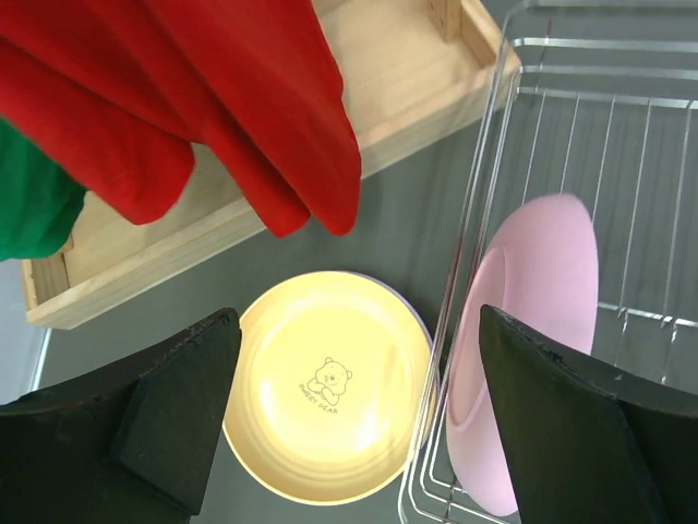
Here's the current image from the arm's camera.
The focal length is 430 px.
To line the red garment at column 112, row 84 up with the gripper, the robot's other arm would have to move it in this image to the right.
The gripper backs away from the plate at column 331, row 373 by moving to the right.
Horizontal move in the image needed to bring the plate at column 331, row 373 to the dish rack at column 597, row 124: right.
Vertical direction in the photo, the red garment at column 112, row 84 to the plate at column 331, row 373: down.
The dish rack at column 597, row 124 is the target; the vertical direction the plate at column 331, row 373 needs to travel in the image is up.
